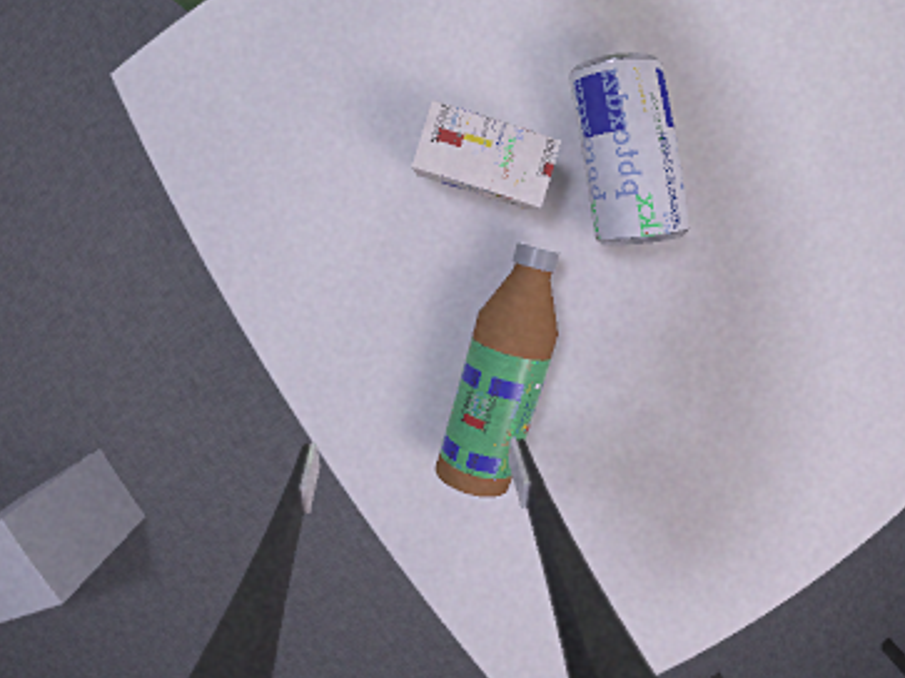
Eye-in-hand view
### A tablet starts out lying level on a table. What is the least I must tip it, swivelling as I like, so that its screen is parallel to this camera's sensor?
13°

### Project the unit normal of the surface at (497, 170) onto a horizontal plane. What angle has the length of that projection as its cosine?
90°

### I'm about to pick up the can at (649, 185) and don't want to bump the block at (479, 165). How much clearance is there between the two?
0.022 m

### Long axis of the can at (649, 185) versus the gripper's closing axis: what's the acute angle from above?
82°

